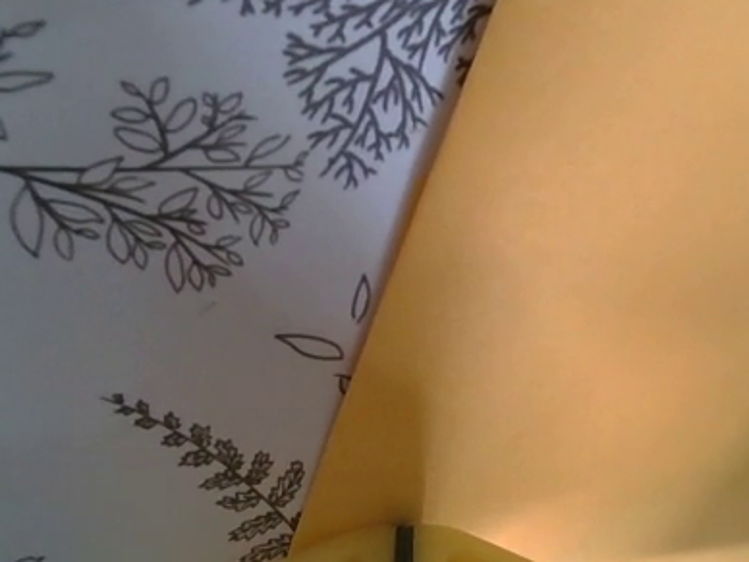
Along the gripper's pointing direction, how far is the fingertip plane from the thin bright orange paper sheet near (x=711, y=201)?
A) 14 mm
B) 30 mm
A) 14 mm
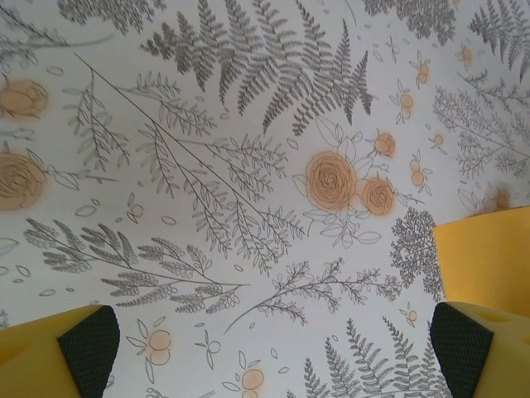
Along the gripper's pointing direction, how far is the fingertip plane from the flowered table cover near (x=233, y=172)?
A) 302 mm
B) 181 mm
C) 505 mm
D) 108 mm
D) 108 mm
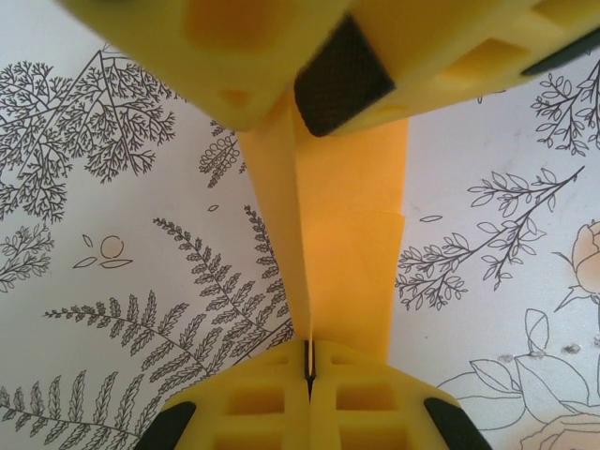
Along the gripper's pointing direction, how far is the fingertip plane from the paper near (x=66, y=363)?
8 mm
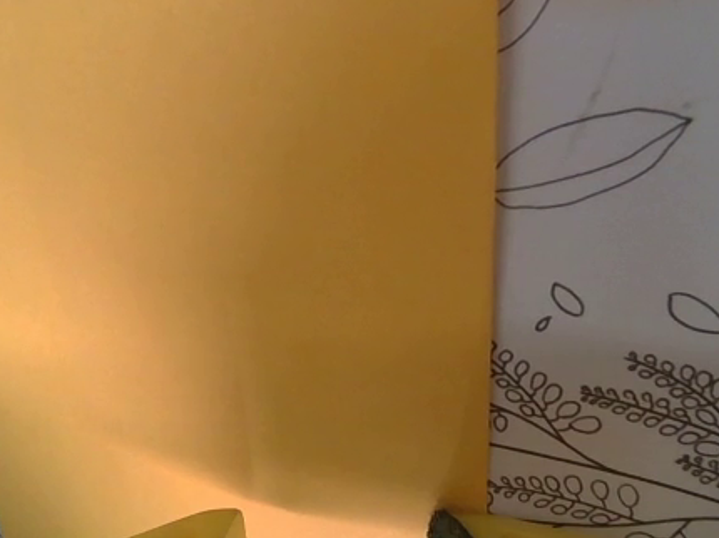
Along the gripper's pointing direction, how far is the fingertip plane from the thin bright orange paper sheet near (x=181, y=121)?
14 mm
